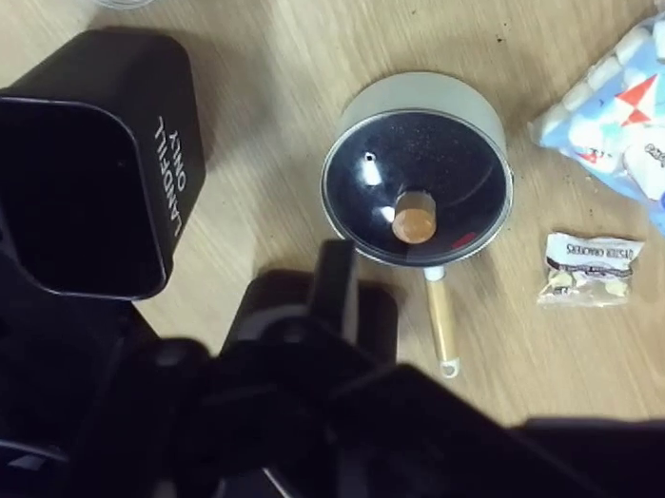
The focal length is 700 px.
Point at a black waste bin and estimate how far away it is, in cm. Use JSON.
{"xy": [80, 153], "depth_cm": 59.8}
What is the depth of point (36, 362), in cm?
196.3
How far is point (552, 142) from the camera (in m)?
0.636
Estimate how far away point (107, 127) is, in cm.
59.7
